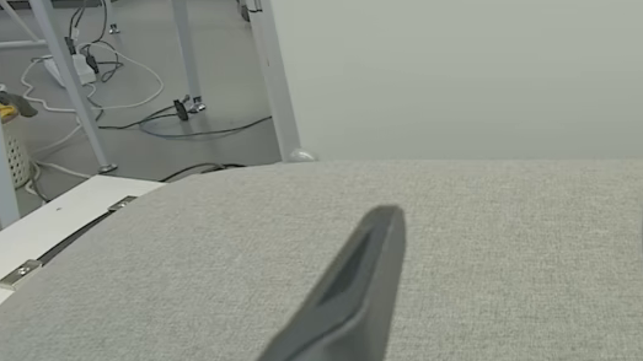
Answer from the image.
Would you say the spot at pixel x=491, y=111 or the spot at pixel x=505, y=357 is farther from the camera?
spot at pixel x=491, y=111
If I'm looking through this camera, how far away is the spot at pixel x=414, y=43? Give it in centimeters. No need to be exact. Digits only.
69
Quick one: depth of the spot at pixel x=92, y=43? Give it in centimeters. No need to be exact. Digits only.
247
